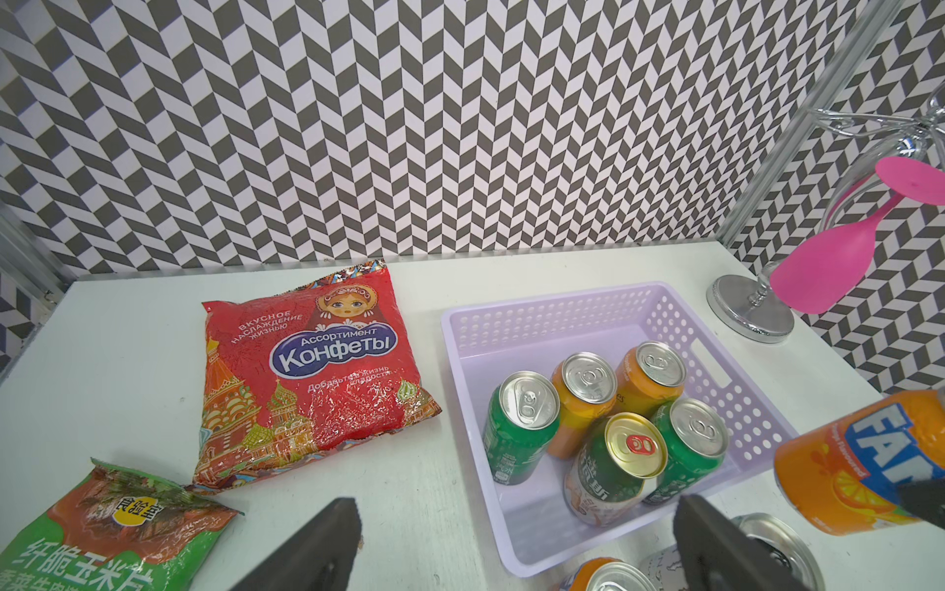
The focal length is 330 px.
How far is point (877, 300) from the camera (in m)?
0.589
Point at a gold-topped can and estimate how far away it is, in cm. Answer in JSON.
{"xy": [621, 458], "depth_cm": 27.8}
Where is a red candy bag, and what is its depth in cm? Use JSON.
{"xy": [313, 376], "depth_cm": 34.0}
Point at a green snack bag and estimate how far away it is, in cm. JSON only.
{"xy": [129, 534], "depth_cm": 24.9}
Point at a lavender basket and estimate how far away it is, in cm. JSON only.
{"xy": [503, 337], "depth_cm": 45.9}
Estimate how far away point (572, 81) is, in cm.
47.7
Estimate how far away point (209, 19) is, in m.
0.331
